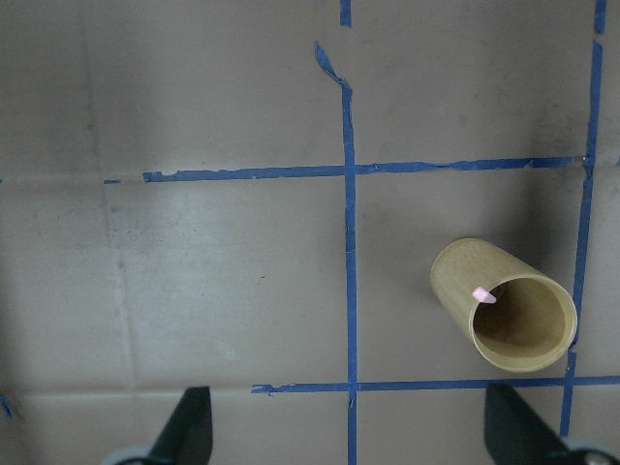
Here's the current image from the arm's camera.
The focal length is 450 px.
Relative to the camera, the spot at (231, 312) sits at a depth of 480 millimeters.
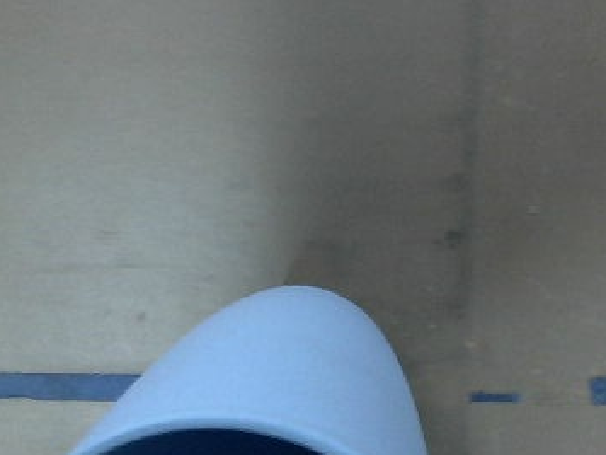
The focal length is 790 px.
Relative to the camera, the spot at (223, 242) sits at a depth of 269 millimeters.
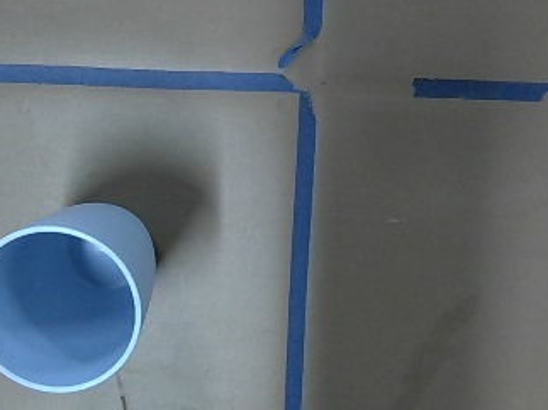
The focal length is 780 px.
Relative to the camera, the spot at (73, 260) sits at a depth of 451 millimeters.
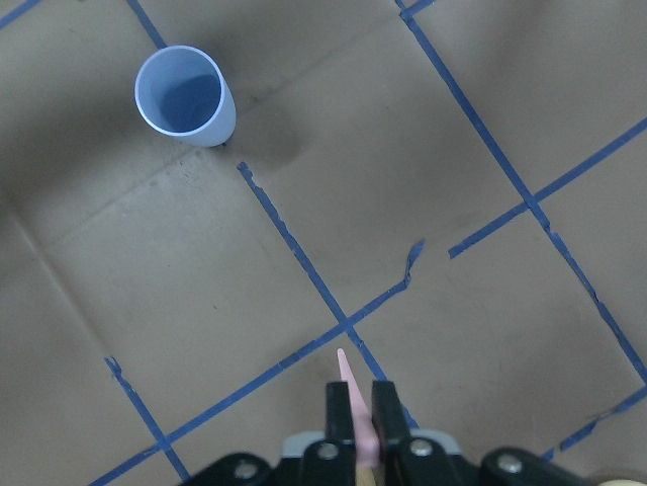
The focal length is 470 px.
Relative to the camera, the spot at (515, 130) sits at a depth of 500 millimeters.
